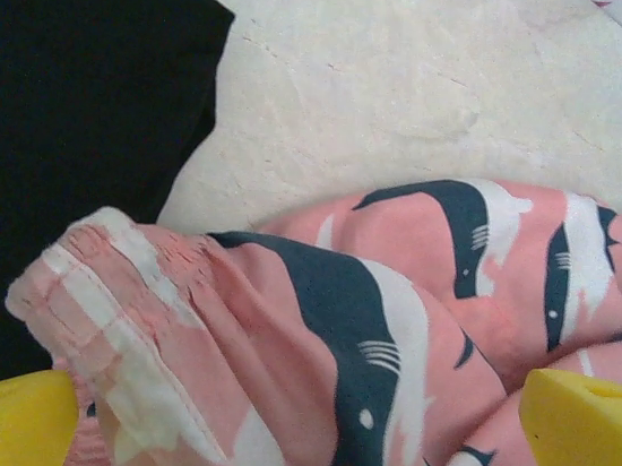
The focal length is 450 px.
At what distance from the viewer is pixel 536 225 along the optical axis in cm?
24.6

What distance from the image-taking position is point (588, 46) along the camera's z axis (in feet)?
0.977

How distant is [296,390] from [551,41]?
27.3 cm

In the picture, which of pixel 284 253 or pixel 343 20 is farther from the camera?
pixel 343 20

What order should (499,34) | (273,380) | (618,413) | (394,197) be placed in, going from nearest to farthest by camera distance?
(618,413) < (273,380) < (394,197) < (499,34)

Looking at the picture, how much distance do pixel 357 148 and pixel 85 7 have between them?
0.130 meters

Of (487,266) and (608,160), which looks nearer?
(487,266)

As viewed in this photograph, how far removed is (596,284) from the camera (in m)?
0.261

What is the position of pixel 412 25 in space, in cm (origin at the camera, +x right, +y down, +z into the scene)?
(5.4, -11.0, 23.4)

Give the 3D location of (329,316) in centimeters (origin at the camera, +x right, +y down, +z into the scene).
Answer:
(0.6, 2.8, 15.1)

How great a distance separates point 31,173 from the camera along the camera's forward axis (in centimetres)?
15.4

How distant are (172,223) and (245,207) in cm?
3.3

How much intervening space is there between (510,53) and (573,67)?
0.058 metres

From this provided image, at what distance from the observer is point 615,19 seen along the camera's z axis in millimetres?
306

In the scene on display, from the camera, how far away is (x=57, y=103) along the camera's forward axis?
155 millimetres

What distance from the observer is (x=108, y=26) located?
0.531 ft

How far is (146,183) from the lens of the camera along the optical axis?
0.170 metres

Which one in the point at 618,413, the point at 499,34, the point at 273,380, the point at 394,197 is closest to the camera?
the point at 618,413

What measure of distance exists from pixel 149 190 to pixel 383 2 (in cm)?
15.3

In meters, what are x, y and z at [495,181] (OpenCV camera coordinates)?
(0.101, -0.028, 0.245)

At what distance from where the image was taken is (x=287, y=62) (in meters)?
0.204

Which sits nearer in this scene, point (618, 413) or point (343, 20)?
point (618, 413)

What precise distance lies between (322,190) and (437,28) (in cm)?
11.4
